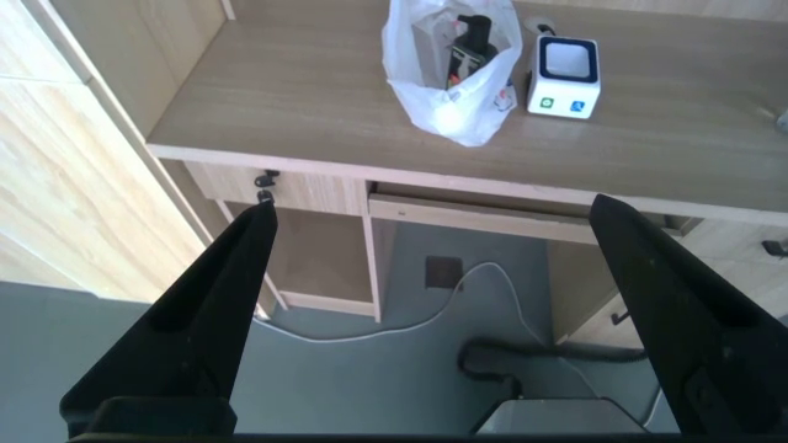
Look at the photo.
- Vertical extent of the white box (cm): 6
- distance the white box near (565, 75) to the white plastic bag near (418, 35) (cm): 25
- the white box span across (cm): 9
